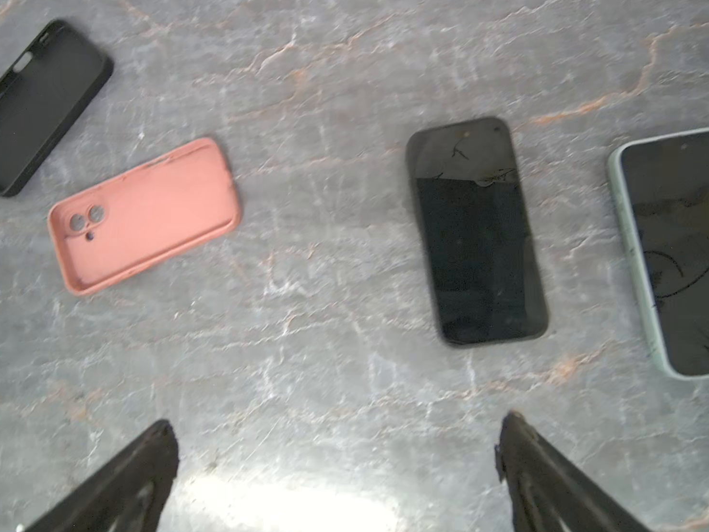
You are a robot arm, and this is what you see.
How long is the phone case at 162,208 from one end to the other? Answer: 155 millimetres.
Do you know how wide the phone case at 162,208 is? Answer: 79 millimetres.
Work out how far the phone case at 162,208 is from the camera's viewpoint. Answer: 265 millimetres.
